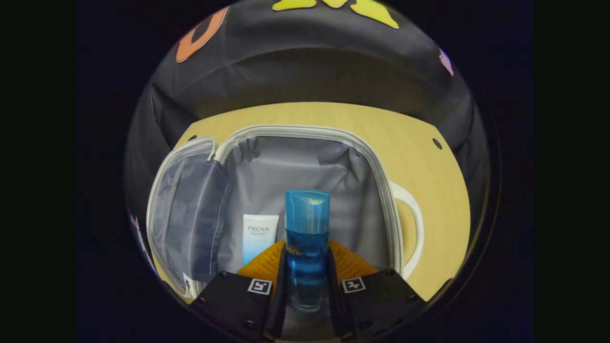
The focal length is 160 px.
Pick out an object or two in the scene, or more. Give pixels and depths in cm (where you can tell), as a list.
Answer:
- blue bottle [306, 243]: 10.7 cm
- white tube [257, 236]

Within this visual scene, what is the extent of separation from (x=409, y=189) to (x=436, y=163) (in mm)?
155

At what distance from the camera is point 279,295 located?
0.063 m

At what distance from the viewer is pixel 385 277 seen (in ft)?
0.219

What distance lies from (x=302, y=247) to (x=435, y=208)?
292 mm

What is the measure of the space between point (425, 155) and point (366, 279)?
394 mm

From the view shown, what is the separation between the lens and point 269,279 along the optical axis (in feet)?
0.253

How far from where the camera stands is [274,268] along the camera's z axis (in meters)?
0.091

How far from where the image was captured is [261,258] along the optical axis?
104 mm

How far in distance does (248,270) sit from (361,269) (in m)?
0.076

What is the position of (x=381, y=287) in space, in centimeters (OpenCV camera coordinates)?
(4.2, 6.2, 5.8)

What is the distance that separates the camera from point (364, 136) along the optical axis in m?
0.345

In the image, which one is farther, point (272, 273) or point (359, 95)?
point (359, 95)

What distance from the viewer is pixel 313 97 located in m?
0.469

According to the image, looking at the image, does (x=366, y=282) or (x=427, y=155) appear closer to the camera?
(x=366, y=282)

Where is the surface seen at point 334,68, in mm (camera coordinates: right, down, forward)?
(98, -426, 358)

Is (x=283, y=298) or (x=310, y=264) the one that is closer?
(x=283, y=298)

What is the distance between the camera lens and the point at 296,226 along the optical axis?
10.9cm
